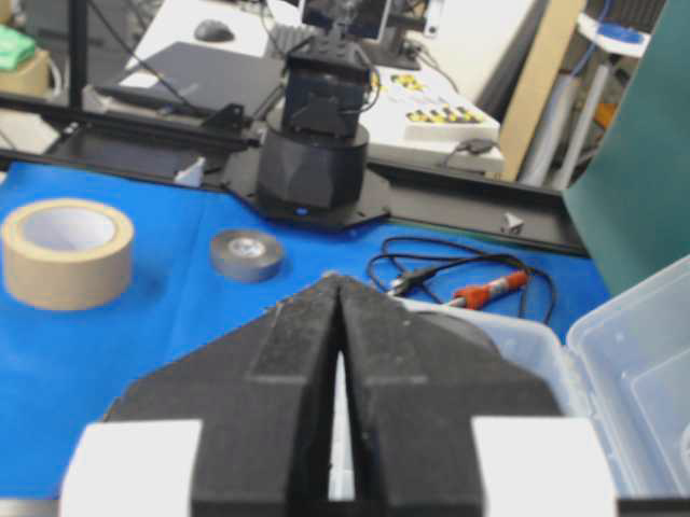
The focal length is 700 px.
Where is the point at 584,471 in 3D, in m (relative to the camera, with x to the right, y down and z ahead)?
(0.026, 0.022, 0.075)

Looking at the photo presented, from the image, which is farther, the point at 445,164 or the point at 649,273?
the point at 445,164

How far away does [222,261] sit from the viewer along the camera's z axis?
64.6 centimetres

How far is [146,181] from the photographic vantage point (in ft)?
2.562

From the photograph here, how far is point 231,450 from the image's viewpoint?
0.073 metres

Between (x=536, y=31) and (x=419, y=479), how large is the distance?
244.4cm

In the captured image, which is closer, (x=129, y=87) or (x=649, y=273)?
(x=649, y=273)

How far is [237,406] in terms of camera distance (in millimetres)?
79

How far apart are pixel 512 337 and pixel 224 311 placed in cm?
24.3

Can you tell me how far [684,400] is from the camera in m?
0.506

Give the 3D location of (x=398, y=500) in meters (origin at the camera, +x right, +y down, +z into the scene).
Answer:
(0.006, 0.022, 0.067)

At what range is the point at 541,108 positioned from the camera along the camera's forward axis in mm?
2462

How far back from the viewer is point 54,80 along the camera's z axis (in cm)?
295.5

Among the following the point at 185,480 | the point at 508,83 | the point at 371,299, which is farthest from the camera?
the point at 508,83

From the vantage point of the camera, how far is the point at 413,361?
0.297 ft

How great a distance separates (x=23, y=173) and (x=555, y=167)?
2.395m

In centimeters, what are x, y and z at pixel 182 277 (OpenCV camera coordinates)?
(-14.4, 0.8, 63.9)

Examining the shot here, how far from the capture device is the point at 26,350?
0.522 metres

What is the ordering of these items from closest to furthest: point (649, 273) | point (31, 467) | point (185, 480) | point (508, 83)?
point (185, 480)
point (31, 467)
point (649, 273)
point (508, 83)

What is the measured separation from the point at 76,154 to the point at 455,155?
61.6 cm

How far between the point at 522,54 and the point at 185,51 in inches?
55.44

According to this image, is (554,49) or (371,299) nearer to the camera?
(371,299)
